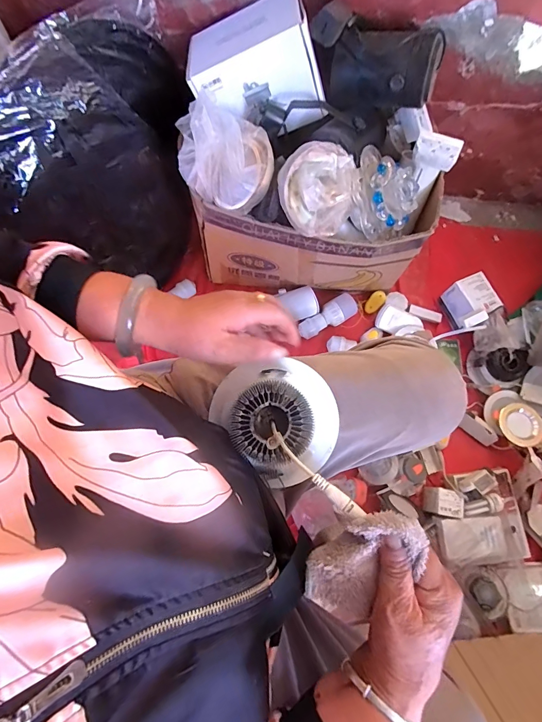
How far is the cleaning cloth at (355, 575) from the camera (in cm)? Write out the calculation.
Edge pixels: (306, 568), (425, 568)
Actual span ≈ 9.3 cm
Span in the image = 425 − 306 = 119 px
Focal length ≈ 370 px
Distance = focal length × actual span ÷ span in the image = 370 × 9.3 ÷ 119 = 28.9 cm
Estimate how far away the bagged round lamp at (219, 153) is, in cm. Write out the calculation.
Edge pixels: (176, 123), (270, 184)
Actual span ≈ 17.5 cm
Span in the image = √((270 − 176)² + (184 − 123)²) = 112 px
Distance = focal length × actual span ÷ span in the image = 370 × 17.5 ÷ 112 = 57.8 cm
